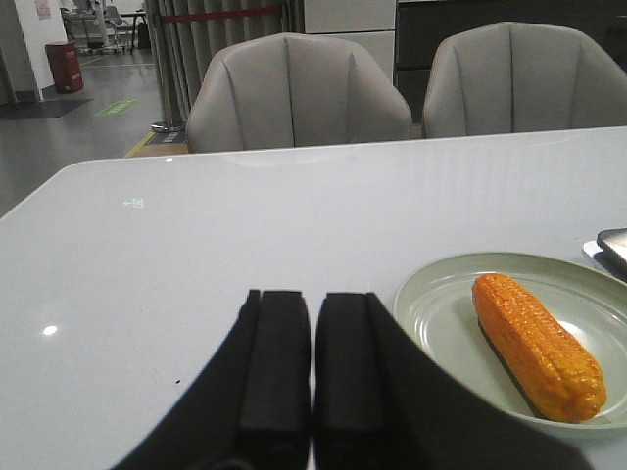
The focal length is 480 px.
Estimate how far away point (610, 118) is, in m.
1.059
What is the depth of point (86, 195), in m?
0.698
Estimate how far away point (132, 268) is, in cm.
50.5
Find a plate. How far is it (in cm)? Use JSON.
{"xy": [434, 308], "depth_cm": 39.5}
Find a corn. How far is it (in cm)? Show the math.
Location: (555, 372)
Opposite edges: (475, 283), (594, 415)
Apparent size = √((594 - 475)² + (415 - 283)²) = 178 px
True size ≈ 11.6 cm
Distance = focal length · true size / apparent size = 480 · 11.6 / 178 = 31.3 cm
